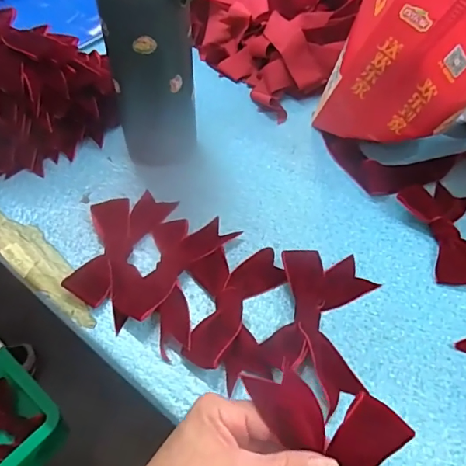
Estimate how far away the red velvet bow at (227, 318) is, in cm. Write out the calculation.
Opposite edges: (239, 264), (229, 395)
True span ≈ 11.7 cm
Span in pixels = sqrt((239 - 229)^2 + (395 - 264)^2) = 131 px
Focal length ≈ 450 px
Distance from the camera = focal length * true span / span in pixels = 450 * 11.7 / 131 = 40.2 cm
